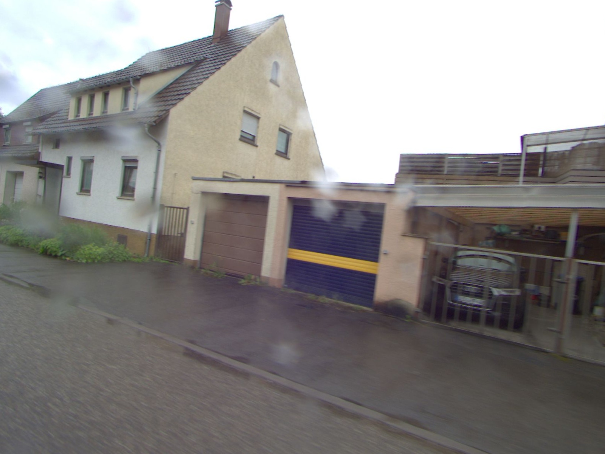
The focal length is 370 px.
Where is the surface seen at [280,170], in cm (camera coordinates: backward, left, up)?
(-1655, 99, 238)

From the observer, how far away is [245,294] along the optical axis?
7.91 m

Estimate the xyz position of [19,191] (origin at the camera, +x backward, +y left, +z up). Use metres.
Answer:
(-18.96, 14.69, 1.76)

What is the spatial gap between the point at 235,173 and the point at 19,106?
2405 centimetres

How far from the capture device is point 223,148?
536 inches

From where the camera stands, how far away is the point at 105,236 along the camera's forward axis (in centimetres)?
1110

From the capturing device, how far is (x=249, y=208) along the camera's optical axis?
10.0m

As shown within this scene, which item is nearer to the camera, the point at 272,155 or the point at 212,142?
the point at 212,142

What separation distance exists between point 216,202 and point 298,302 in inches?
166

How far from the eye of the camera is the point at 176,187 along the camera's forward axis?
12.1m

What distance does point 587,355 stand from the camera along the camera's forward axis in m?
6.33

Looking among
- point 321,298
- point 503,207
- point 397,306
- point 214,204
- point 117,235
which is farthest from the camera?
point 117,235

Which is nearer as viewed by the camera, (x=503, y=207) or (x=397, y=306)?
(x=503, y=207)

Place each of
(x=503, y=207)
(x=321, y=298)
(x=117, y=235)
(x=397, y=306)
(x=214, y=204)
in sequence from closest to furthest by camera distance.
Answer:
(x=503, y=207) → (x=397, y=306) → (x=321, y=298) → (x=214, y=204) → (x=117, y=235)

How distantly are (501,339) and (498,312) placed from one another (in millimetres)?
432

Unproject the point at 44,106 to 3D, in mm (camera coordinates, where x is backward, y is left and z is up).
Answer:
(-24569, 17260, 7707)

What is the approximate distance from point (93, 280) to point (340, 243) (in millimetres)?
5389

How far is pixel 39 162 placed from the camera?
47.9 feet

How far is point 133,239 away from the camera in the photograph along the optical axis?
1227 cm

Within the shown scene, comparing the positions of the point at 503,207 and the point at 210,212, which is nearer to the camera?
the point at 503,207

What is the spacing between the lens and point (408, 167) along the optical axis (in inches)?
589

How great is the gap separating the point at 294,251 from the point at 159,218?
4.97 meters

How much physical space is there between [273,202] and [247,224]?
117 cm
